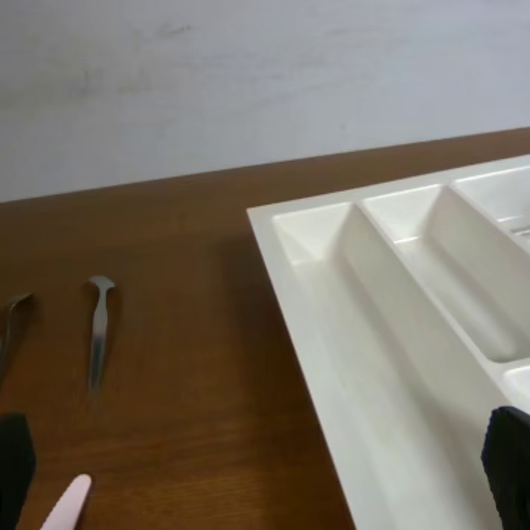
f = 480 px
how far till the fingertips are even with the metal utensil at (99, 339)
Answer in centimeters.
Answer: The metal utensil at (99, 339): 23.5 cm.
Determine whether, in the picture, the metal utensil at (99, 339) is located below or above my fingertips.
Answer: The metal utensil at (99, 339) appears above the fingertips in the picture.
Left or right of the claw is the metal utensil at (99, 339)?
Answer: Left, no doubt.
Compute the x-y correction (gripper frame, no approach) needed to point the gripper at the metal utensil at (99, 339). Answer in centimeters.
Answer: It's 12.6 cm to the left and 14.0 cm down in the gripper's frame.
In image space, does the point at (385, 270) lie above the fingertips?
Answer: Yes.
